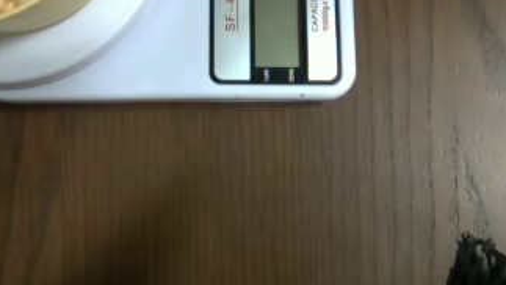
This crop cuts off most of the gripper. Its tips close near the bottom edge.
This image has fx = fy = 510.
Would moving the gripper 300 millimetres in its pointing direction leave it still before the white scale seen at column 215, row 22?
No.
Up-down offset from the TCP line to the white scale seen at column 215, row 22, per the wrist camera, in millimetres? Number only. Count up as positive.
4
